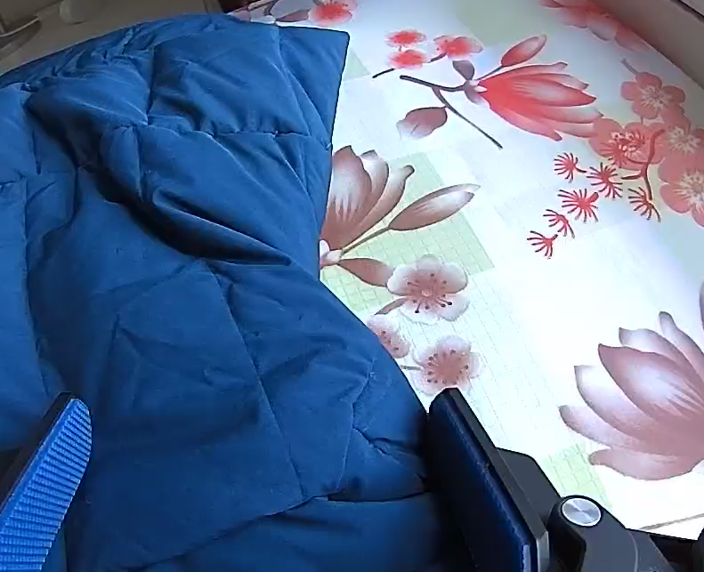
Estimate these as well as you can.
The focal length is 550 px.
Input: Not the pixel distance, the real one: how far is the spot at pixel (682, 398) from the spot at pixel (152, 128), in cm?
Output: 18.0 centimeters
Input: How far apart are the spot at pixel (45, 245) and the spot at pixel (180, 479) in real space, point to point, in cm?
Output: 8.5 centimeters
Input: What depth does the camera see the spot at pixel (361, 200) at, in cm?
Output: 19.5 centimeters
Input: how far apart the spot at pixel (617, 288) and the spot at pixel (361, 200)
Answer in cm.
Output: 9.3 centimeters
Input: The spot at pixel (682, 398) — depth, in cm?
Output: 13.7 centimeters
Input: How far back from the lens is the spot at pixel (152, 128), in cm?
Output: 16.0 centimeters
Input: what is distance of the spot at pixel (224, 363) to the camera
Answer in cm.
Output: 12.1 centimeters
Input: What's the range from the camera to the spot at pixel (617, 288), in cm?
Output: 16.1 centimeters
